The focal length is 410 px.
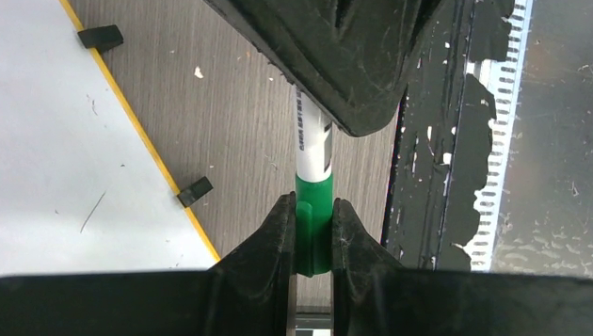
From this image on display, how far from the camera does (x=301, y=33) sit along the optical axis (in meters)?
0.063

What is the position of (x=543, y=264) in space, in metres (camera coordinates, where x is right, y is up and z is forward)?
(0.284, -0.110, 0.453)

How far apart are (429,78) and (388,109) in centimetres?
32.9

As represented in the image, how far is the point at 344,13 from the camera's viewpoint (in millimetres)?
67

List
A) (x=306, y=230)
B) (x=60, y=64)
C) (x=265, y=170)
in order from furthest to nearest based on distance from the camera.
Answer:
1. (x=265, y=170)
2. (x=60, y=64)
3. (x=306, y=230)

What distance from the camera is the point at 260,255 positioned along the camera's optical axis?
0.294 ft

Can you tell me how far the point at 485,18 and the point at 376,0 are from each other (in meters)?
0.387

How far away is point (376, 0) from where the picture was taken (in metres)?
0.071

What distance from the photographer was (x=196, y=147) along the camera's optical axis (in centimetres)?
36.5

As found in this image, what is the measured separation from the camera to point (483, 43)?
397 millimetres

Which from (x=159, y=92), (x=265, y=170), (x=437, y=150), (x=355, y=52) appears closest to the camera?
(x=355, y=52)

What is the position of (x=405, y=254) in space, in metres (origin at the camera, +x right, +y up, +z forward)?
(0.114, -0.090, 0.420)

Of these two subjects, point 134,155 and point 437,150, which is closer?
point 134,155

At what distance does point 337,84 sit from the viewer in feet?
0.256

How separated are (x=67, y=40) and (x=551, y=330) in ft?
1.130

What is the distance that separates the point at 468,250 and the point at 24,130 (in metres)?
0.410

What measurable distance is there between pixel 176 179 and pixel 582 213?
1.470ft

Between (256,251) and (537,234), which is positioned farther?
(537,234)

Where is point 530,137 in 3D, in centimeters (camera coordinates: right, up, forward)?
(25.4, 3.3, 42.5)

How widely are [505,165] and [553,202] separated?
8.1 centimetres

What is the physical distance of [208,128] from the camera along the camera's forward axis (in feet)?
1.197

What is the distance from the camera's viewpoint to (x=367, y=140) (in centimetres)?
39.4

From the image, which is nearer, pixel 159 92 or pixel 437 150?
pixel 159 92
